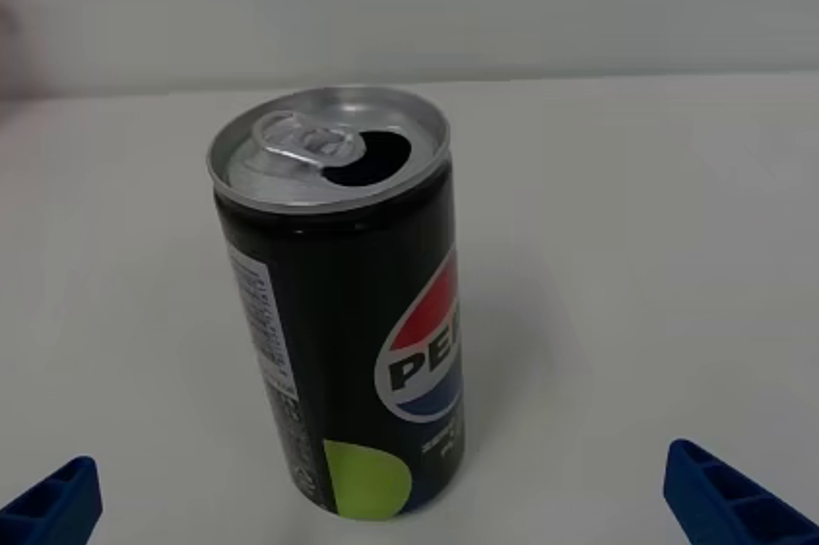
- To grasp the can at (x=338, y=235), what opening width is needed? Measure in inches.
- The can at (x=338, y=235): about 1.9 in.
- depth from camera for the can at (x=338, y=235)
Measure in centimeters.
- Depth: 14.8 cm.
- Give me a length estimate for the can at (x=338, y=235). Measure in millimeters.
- Around 111 mm, longest side.
